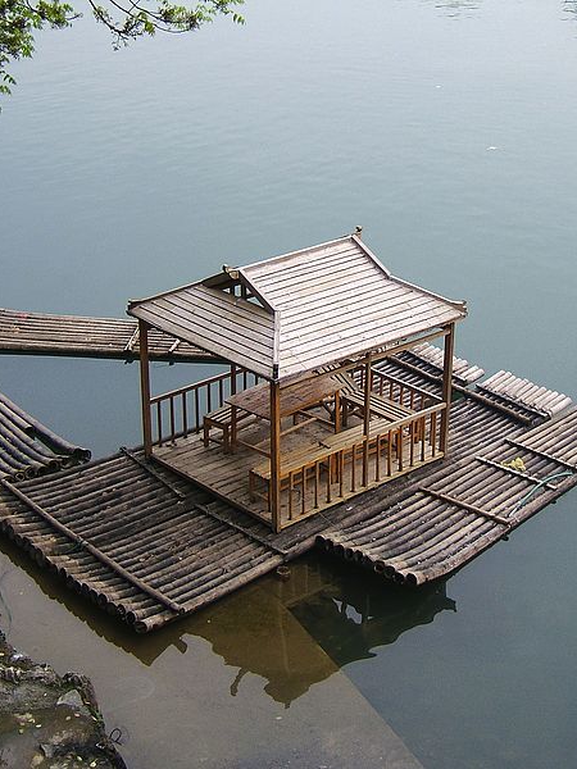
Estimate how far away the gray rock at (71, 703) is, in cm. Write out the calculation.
Edges: (56, 704), (85, 704)
True span ≈ 28.5 cm
Apparent span = 85 − 56 = 29 px
Focal length ≈ 1070 px
Distance from the camera = focal length × true span ÷ apparent span = 1070 × 28.5 ÷ 29 = 1051.6 cm
